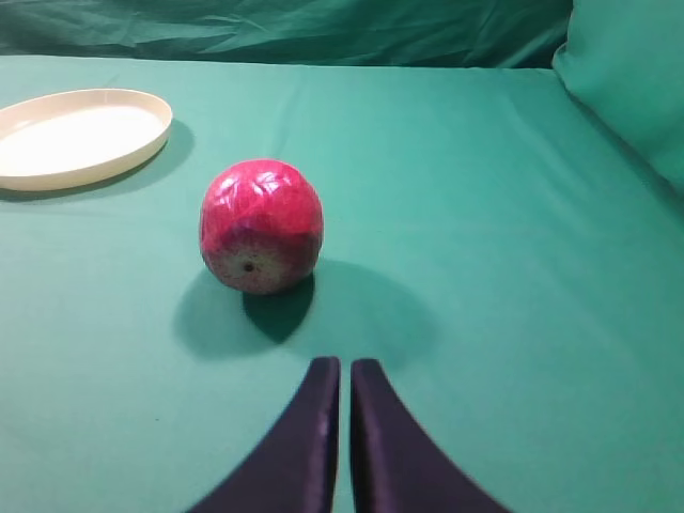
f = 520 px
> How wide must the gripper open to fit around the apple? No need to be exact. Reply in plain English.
The real-world width of the apple is close to 73 mm.
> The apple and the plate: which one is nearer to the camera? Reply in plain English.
Looking at the apple and the plate, the camera sits closer to the apple.
